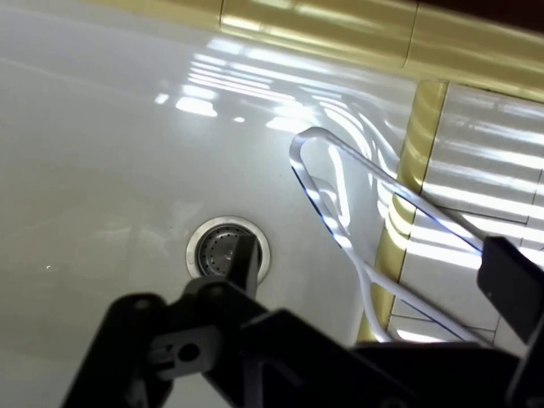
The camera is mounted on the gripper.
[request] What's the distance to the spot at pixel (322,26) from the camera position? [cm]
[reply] 33.3 centimetres
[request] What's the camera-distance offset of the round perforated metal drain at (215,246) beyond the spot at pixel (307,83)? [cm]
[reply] 18.1 centimetres
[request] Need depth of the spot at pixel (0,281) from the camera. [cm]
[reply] 54.2 centimetres
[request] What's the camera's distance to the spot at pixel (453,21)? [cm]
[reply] 33.7 centimetres
